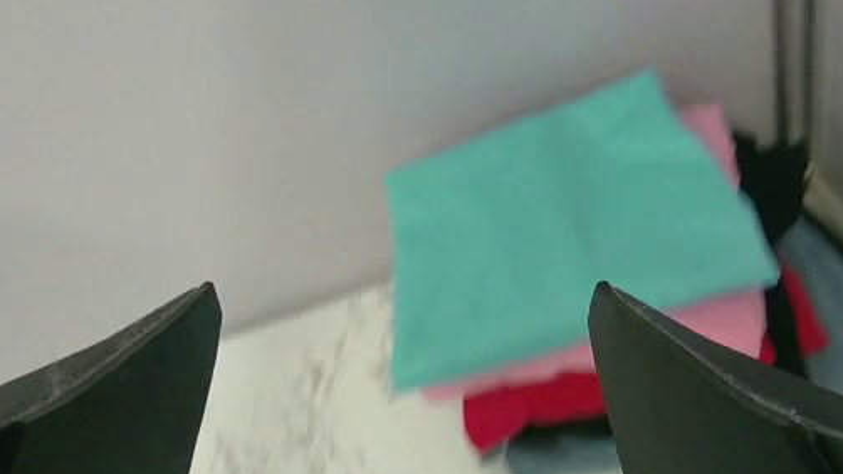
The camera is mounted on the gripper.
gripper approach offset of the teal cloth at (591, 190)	0.224 meters
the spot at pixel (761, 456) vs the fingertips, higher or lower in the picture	lower
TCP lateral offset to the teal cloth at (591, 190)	0.128 meters right
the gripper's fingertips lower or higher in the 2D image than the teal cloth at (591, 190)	lower
